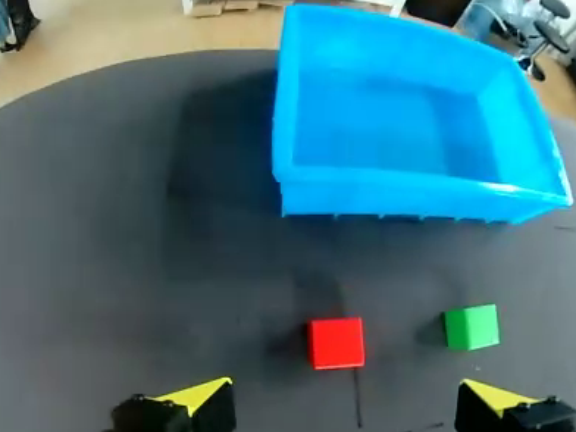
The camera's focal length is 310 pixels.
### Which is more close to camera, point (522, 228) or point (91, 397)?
point (91, 397)

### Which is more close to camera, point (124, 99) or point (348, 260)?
point (348, 260)

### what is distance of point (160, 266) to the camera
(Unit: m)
0.207

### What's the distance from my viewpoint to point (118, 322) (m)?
0.189

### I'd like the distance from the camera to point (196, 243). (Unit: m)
0.214

